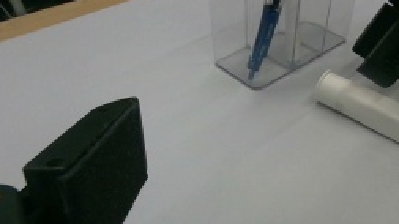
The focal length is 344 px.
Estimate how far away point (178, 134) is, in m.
0.25
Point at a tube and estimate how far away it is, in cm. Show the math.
Position in the image: (366, 106)
Endpoints: (359, 121), (374, 90)
Apparent span = √((374 − 359)² + (121 − 90)²) = 34 px
Real span ≈ 2.5 cm
Distance = focal length × real span / apparent span = 344 × 2.5 / 34 = 25.3 cm
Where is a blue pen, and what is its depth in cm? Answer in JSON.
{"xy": [270, 14], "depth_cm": 24.7}
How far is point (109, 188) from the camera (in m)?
0.08
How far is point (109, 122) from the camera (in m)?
0.08
